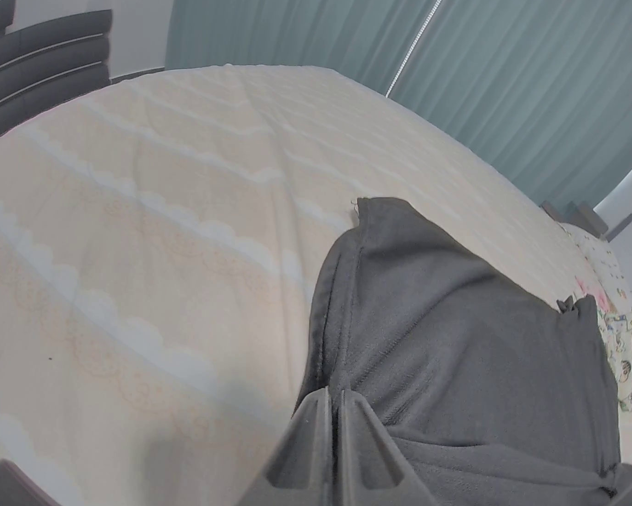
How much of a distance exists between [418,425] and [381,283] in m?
0.09

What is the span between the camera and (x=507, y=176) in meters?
1.26

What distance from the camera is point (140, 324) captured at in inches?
3.83

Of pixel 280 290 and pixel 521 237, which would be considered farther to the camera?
pixel 521 237

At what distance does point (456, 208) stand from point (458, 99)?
1.26 metres

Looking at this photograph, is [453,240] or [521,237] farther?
[521,237]

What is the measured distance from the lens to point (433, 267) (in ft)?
0.58

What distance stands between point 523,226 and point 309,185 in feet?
2.01

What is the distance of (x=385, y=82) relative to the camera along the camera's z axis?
1.18m

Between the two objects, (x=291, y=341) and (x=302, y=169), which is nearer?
(x=291, y=341)

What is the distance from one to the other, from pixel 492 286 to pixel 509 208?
0.51 metres

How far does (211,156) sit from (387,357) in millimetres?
216

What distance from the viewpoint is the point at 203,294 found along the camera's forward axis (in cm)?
12.0

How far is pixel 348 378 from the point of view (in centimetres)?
10.6

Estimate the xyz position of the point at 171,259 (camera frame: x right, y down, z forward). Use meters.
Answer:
(-0.082, 0.003, 0.126)

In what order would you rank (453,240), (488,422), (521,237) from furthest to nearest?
(521,237) > (453,240) > (488,422)

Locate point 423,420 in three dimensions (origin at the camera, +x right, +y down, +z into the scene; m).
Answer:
(0.056, 0.088, 0.101)

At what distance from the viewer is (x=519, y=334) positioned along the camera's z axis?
0.18 meters

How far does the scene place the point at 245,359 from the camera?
0.10 m

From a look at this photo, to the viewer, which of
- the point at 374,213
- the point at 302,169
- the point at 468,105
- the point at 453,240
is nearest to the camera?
the point at 374,213

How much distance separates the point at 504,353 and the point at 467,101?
1.50 m

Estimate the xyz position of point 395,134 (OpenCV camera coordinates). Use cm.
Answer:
(17.3, -26.8, 49.2)

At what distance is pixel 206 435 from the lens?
3.06 inches
